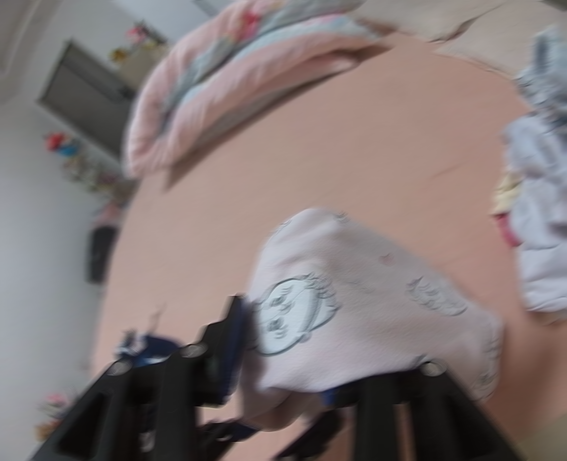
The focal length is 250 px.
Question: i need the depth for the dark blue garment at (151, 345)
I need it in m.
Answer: 0.454 m

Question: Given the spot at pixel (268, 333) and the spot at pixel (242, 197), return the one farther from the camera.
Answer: the spot at pixel (242, 197)

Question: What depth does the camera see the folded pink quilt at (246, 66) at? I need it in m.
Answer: 0.518 m

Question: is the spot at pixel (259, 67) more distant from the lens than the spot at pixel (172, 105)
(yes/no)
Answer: no

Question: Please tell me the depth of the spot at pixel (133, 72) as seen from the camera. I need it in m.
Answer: 1.393 m

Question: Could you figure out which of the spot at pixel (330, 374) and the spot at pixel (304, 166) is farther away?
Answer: the spot at pixel (304, 166)

